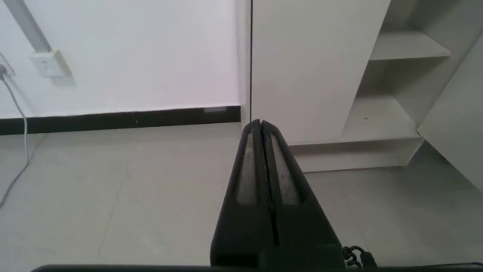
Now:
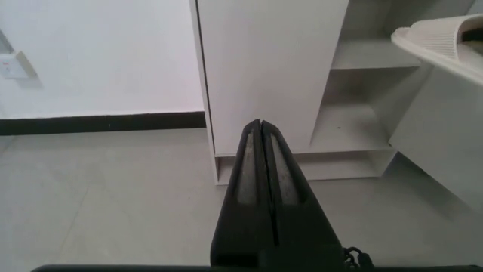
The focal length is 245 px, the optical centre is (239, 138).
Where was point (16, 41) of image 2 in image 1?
[55, 40]
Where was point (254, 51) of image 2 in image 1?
[300, 43]
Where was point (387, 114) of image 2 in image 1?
[414, 104]
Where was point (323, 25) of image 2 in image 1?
[366, 17]
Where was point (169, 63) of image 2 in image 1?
[200, 59]
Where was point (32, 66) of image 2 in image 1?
[67, 64]
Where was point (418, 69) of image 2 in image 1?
[448, 58]
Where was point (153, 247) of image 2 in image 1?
[194, 236]
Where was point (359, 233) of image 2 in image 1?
[390, 219]
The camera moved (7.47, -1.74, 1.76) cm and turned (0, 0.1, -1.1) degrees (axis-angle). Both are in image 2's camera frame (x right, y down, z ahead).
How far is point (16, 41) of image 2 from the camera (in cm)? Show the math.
Match in image 1: (55, 40)
Lens distortion: small
Corrected for the turn = (55, 40) rotated by (0, -0.1, 1.1) degrees = (56, 36)
Parallax in x = 56 - 16 = 40 px
Pixels from centre = 56 - 239 = -183 px
Depth = (focal length * move right - pixels from centre * move ahead) / parallax = (245 * 7.47 - (-183) * 1.76) / 40 = (1830.15 - (-322.08)) / 40 = 2152.23 / 40 = 53.8 cm
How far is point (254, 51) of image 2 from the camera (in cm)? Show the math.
Match in image 1: (300, 43)
Lens distortion: small
Corrected for the turn = (300, 43) rotated by (0, -0.1, 1.1) degrees = (301, 44)
Parallax in x = 301 - 254 = 47 px
Pixels from centre = 301 - 239 = 62 px
Depth = (focal length * move right - pixels from centre * move ahead) / parallax = (245 * 7.47 - 62 * 1.76) / 47 = (1830.15 - 109.12) / 47 = 1721.03 / 47 = 36.6 cm
